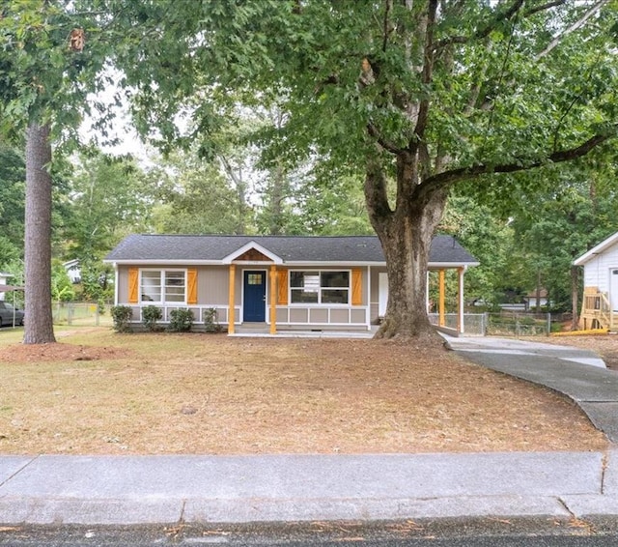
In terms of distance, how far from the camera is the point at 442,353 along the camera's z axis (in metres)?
10.5

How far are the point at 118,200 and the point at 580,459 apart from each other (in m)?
39.1

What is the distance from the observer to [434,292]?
84.3 feet

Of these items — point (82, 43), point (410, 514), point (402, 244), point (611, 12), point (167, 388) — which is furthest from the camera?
point (402, 244)

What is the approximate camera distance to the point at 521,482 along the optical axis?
12.2 ft

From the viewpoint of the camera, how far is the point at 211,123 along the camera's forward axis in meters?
6.62

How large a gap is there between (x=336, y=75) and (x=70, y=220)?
31258mm

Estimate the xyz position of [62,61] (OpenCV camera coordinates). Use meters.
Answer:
(-2.52, -2.17, 4.91)

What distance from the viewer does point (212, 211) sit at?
30172 millimetres

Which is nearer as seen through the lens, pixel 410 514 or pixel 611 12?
pixel 410 514

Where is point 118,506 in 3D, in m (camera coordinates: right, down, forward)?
(-1.33, 1.62, 3.34)

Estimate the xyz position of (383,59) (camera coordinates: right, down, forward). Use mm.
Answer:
(1103, -3151, 7070)

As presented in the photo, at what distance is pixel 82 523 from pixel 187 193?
28697 mm

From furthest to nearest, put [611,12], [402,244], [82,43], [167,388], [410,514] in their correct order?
[402,244]
[611,12]
[167,388]
[82,43]
[410,514]

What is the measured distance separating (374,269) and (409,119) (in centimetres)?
813

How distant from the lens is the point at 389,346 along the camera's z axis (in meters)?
11.0

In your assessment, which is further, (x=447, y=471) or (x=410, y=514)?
(x=447, y=471)

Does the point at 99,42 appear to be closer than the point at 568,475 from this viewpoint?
No

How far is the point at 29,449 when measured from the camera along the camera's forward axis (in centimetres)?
446

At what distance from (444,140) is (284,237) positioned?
11.1 meters

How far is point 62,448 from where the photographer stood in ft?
14.7

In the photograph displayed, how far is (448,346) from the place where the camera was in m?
11.4

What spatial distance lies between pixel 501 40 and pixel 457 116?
1.44 metres
